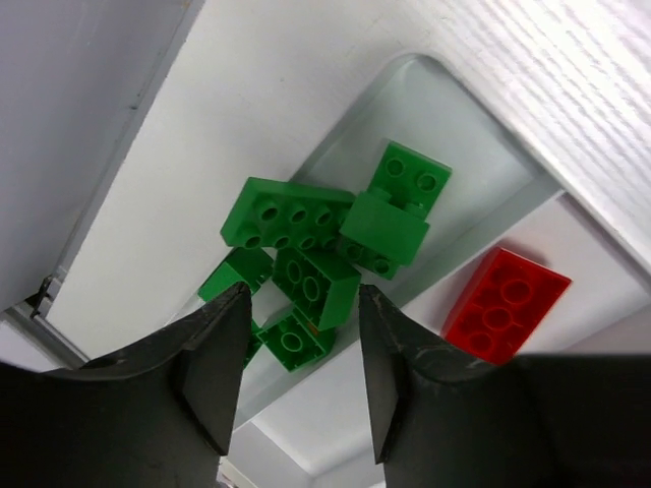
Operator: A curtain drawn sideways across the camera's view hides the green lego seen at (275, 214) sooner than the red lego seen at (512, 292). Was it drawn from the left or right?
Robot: left
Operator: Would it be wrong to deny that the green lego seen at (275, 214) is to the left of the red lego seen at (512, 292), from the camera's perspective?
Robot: yes
